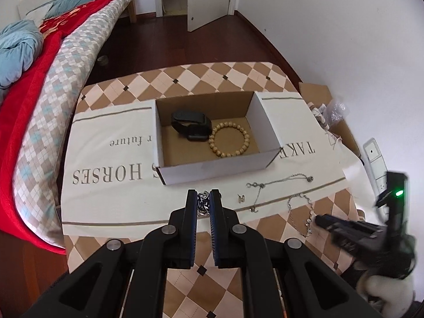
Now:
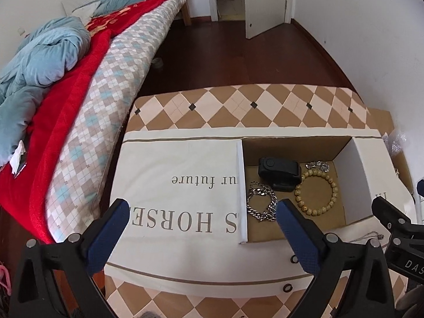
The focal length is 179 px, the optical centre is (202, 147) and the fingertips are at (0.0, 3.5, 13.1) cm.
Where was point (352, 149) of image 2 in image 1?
[256, 102]
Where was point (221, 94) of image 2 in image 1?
[149, 76]
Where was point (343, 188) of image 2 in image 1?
[257, 137]
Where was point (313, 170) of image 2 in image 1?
[224, 122]
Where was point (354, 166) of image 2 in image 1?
[261, 116]
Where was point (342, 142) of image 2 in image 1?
[247, 97]
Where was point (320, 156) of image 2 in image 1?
[230, 111]
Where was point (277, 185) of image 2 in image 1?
[192, 136]
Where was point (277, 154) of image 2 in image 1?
[189, 111]
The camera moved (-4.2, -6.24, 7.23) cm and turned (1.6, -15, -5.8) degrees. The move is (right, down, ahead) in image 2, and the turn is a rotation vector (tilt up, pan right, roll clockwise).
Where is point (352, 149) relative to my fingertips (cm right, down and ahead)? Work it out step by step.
Match in image 1: (256, 102)
Lens distortion: too large to triangulate
Depth ≈ 19.2 cm
Right of the camera ≈ 21.9 cm
Down from the camera ≈ 0.2 cm
Offset = (right, down, depth) − fingertips = (21.9, 0.2, 19.2) − (0.0, 3.5, 13.1) = (21.9, -3.3, 6.1) cm
Between the fingers? no
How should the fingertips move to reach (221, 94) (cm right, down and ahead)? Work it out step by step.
Match in image 1: (149, 76)
Lens distortion: too large to triangulate
Depth ≈ 35.4 cm
Right of the camera ≈ 4.0 cm
Down from the camera ≈ -11.0 cm
Offset = (right, down, depth) − fingertips = (4.0, -11.0, 35.4) − (0.0, 3.5, 13.1) = (4.0, -14.5, 22.3) cm
Between the fingers? no
